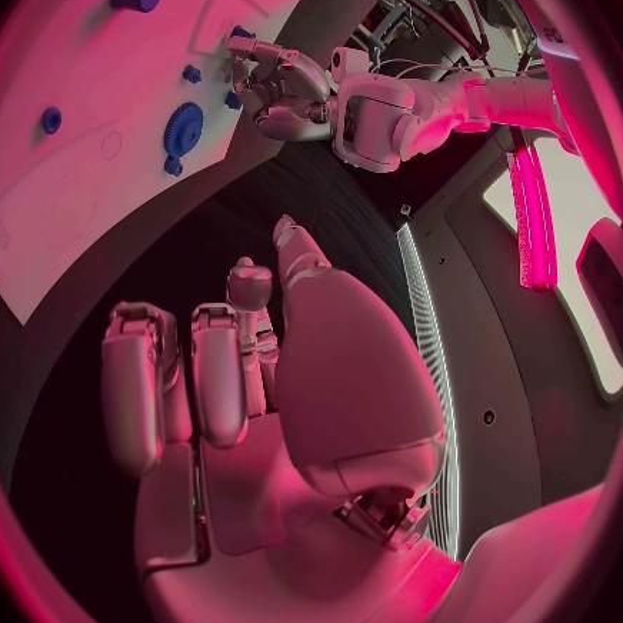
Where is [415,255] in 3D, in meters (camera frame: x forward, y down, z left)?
(2.397, -0.600, -1.425)

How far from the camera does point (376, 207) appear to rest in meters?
2.727

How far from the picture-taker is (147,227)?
0.228 metres

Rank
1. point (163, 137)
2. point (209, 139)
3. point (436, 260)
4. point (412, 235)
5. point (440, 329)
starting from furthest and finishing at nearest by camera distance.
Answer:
1. point (412, 235)
2. point (436, 260)
3. point (440, 329)
4. point (209, 139)
5. point (163, 137)

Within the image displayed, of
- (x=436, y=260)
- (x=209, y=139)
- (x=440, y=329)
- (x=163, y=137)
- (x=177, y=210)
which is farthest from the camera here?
(x=436, y=260)

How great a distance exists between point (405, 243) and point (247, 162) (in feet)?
9.018

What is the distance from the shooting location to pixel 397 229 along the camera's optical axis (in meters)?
2.851

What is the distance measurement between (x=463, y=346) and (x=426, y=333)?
0.400 metres

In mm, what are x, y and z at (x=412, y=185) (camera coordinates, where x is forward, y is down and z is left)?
(2561, -1562, -1613)

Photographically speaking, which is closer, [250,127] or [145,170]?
[145,170]

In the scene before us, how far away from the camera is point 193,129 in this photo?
0.164 meters

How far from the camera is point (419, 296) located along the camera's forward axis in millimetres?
2010

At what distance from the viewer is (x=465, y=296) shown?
154.5cm

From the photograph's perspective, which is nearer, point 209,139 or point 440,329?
point 209,139

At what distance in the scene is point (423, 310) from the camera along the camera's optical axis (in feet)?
6.162

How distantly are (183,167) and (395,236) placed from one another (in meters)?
3.267

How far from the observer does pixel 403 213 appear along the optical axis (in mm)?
2747

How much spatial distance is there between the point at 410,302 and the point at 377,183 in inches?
60.42

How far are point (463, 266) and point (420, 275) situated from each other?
546 mm

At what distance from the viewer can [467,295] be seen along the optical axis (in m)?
1.525

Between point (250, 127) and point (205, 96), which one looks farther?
point (250, 127)

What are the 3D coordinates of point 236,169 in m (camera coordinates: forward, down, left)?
(0.437, -0.306, 0.198)

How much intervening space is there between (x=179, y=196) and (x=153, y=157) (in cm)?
13.2
